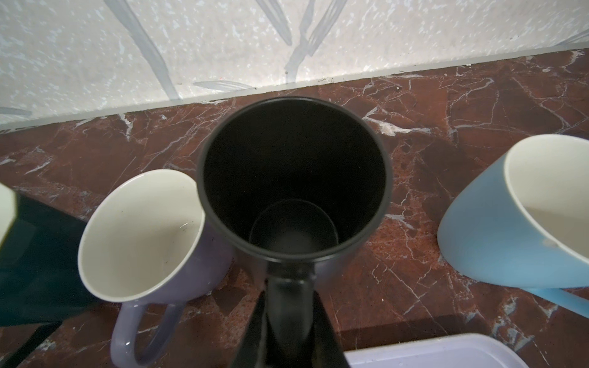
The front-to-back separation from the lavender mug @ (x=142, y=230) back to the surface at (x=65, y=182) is 9.0 centimetres.
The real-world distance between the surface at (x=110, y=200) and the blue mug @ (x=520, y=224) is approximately 26.8 centimetres.
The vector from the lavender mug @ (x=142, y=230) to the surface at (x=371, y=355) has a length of 21.3 centimetres.
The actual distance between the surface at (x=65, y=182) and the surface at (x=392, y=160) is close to 42.3 centimetres.
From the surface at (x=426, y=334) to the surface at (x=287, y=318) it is 17.3 centimetres.
